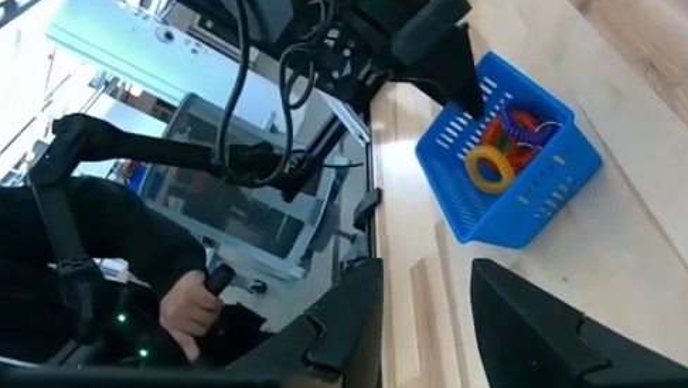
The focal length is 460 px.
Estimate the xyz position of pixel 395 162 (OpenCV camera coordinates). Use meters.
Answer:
(0.069, -0.042, 0.601)

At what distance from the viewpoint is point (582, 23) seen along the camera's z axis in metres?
0.39

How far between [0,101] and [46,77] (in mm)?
340

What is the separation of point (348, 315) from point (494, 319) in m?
0.03

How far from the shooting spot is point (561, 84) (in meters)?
0.38

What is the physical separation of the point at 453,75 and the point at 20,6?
12.901 feet

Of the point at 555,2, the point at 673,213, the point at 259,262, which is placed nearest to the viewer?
the point at 673,213

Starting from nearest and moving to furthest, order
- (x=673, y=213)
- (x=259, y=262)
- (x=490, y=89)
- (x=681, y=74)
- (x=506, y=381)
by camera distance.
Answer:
1. (x=506, y=381)
2. (x=673, y=213)
3. (x=681, y=74)
4. (x=490, y=89)
5. (x=259, y=262)

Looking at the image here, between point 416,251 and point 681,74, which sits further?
point 416,251

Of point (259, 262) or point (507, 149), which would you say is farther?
point (259, 262)

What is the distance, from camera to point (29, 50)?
11.700ft

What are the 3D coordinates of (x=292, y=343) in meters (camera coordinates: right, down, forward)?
(-0.007, 0.021, 0.066)

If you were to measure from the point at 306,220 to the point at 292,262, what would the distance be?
17.4cm

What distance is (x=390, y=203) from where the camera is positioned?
0.56 m

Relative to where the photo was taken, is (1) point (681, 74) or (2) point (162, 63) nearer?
(1) point (681, 74)

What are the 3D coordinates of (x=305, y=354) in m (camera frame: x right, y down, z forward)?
(-0.005, 0.022, 0.063)

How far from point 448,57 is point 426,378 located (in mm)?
257

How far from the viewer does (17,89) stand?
359.3 centimetres

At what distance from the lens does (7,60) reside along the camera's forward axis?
3527 mm

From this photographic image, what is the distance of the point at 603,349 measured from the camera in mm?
60

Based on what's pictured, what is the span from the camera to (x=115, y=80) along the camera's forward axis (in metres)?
3.68

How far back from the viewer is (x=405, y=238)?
497 mm

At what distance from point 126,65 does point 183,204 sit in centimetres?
230.1
